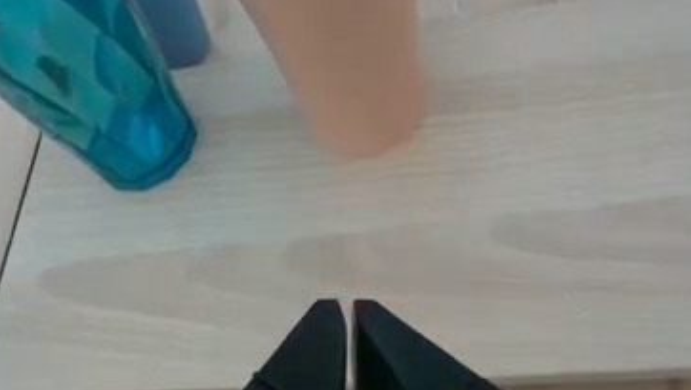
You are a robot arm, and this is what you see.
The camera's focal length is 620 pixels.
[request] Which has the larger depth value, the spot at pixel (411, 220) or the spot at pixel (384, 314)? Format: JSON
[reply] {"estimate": "spot at pixel (411, 220)"}
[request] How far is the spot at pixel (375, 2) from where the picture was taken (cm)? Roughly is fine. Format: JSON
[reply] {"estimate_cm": 23}
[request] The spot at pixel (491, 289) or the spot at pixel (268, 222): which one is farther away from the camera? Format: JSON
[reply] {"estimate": "spot at pixel (268, 222)"}
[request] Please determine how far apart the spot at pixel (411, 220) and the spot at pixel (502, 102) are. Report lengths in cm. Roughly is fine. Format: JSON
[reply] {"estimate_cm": 8}
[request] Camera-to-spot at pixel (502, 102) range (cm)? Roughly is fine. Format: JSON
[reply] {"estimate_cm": 31}
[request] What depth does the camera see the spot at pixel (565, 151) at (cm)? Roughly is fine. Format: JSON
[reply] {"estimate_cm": 29}
